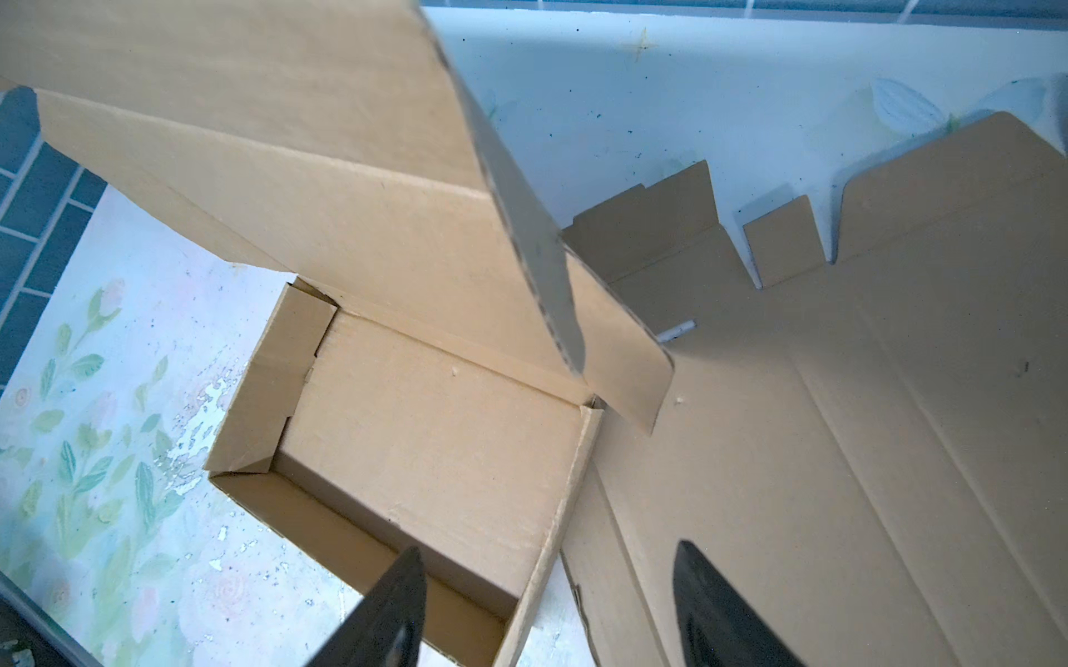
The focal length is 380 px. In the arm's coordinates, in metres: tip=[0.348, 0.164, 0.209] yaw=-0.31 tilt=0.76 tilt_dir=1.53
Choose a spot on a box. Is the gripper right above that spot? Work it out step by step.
Box: at (461, 371)
Where the gripper would land: (603, 493)
Error right in the image ≈ -0.116 m
Error up in the image ≈ 0.091 m
Image right, in the arm's axes = (cos(yaw), sin(yaw)) = (cos(-0.31), sin(-0.31)) = (0.952, -0.305)
Image up, in the arm's axes = (-sin(yaw), cos(yaw)) = (0.305, 0.952)
Move = error right · image right + error up · image up = -0.116 · (0.952, -0.305) + 0.091 · (0.305, 0.952) = (-0.083, 0.122) m
Goal = tip + move = (0.348, 0.164) + (-0.083, 0.122) = (0.265, 0.286) m
Length of the move = √((-0.083)² + 0.122²) = 0.148 m
Lined up (within 0.02 m)? 0.148 ≥ 0.02, so no
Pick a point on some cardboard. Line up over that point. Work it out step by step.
Cardboard: at (851, 457)
Where the gripper would land: (603, 493)
Error right in the image ≈ 0.162 m
Error up in the image ≈ 0.025 m
Image right, in the arm's axes = (cos(yaw), sin(yaw)) = (cos(-0.31), sin(-0.31)) = (0.952, -0.305)
Image up, in the arm's axes = (-sin(yaw), cos(yaw)) = (0.305, 0.952)
Move = error right · image right + error up · image up = 0.162 · (0.952, -0.305) + 0.025 · (0.305, 0.952) = (0.162, -0.026) m
Goal = tip + move = (0.348, 0.164) + (0.162, -0.026) = (0.510, 0.138) m
Length of the move = √(0.162² + (-0.026)²) = 0.164 m
Lined up already (within 0.02 m)? 0.164 ≥ 0.02, so no
